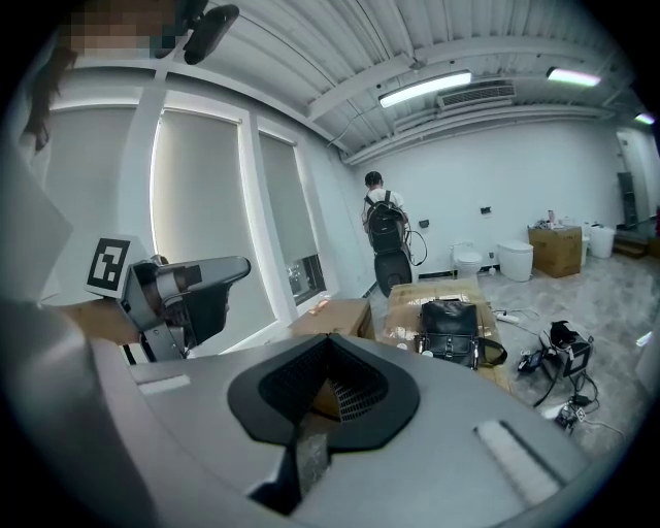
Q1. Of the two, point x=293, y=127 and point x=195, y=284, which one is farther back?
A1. Point x=293, y=127 is the more distant one.

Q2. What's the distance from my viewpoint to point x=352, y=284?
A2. Depth: 2.17 metres.

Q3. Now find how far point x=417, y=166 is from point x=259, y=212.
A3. About 2.61 metres apart.

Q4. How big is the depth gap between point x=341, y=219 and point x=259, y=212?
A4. Point x=341, y=219 is farther by 1.00 metres.

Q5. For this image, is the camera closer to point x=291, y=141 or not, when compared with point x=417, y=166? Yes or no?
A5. yes

